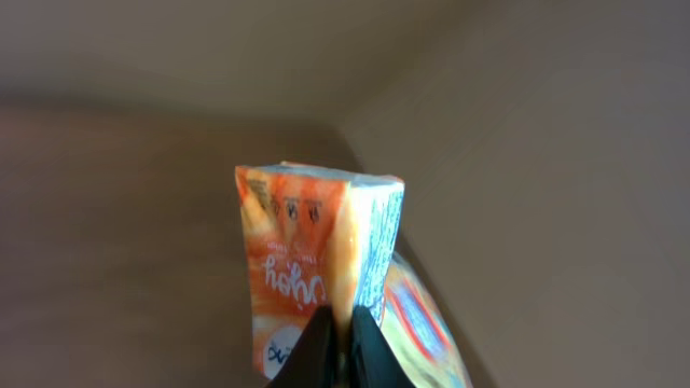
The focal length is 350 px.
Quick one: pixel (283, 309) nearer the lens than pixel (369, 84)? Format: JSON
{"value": true}
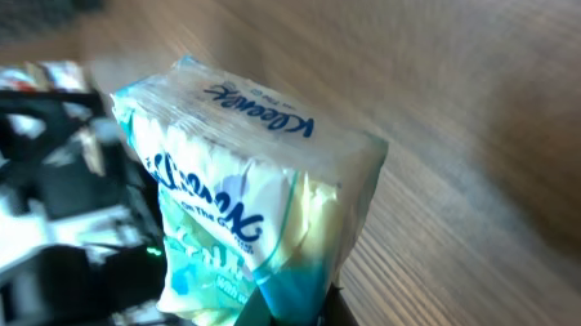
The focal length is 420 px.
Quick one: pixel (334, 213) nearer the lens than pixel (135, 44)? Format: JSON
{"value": true}
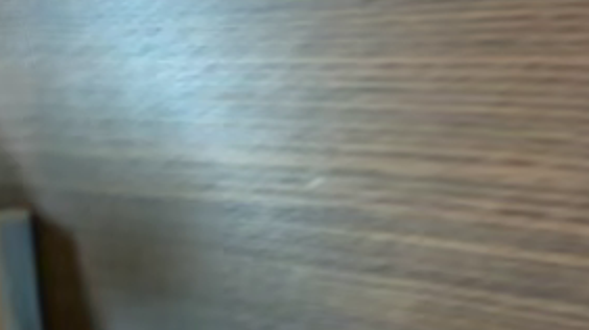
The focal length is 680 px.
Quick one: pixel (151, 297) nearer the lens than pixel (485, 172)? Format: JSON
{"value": false}
